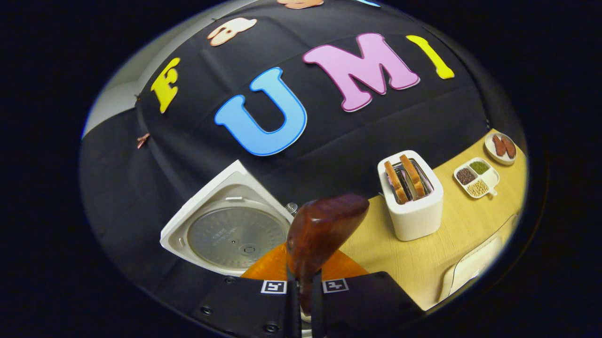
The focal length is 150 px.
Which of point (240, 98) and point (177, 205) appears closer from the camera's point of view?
point (240, 98)

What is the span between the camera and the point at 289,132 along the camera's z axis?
487 millimetres

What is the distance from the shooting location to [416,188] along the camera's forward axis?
229mm

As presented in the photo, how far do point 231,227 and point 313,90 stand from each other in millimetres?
472

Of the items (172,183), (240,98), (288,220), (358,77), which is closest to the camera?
(288,220)

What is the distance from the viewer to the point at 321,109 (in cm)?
44.1

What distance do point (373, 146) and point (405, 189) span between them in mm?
250

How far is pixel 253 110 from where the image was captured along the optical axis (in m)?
0.455

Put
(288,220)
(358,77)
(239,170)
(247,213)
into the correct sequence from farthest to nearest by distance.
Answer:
(358,77) > (288,220) > (247,213) > (239,170)

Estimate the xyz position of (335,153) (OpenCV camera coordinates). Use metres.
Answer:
(0.117, -0.075, 0.508)

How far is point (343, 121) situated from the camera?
17.77 inches

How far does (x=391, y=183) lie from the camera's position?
0.312 m

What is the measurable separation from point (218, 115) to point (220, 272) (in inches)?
21.60

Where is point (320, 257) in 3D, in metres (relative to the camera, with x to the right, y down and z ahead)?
(0.010, 0.054, 0.071)

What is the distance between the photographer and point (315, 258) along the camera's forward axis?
0.071 metres

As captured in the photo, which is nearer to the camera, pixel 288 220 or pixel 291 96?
pixel 288 220

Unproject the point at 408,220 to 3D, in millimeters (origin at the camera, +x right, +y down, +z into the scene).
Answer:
(220, 110, 236)

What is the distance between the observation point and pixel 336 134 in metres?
0.474

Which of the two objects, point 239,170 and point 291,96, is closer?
point 239,170

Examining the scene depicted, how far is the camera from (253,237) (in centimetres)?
23.5

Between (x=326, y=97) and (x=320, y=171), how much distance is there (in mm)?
294

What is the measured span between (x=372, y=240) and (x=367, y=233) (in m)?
0.032

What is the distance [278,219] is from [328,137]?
35.5cm
